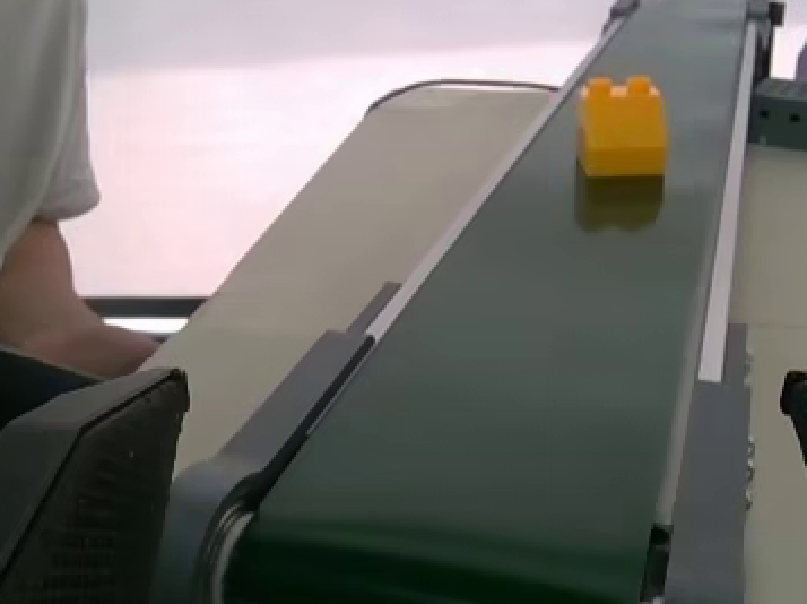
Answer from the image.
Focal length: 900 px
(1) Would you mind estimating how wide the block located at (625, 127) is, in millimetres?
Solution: 32
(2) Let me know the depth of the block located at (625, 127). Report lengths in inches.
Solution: 13.5
